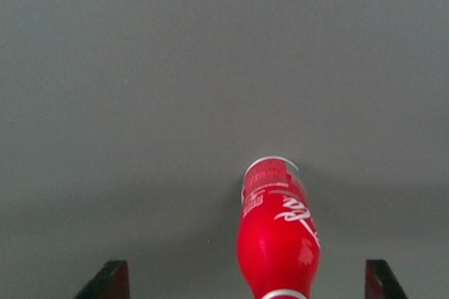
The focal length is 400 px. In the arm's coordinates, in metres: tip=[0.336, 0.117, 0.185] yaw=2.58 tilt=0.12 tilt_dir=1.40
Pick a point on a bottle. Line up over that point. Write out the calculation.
Bottle: pixel (278, 240)
Where the gripper would land: (246, 139)
Offset right in the picture ~ 0.017 m
Offset up in the picture ~ -0.026 m
Picture right, in the arm's axes = (cos(yaw), sin(yaw)) = (cos(2.58), sin(2.58)) = (-0.846, 0.533)
Picture up, in the arm's axes = (-sin(yaw), cos(yaw)) = (-0.533, -0.846)
Move = offset right * picture right + offset up * picture up = 0.017 * (-0.846, 0.533) + (-0.026) * (-0.533, -0.846) = (-0.001, 0.031) m
Goal = tip + move = (0.336, 0.117) + (-0.001, 0.031) = (0.335, 0.148) m
Distance to move = sqrt((-0.001)**2 + 0.031**2) = 0.031 m
Lined up to begin with (within 0.02 m)? 0.031 >= 0.02, so no
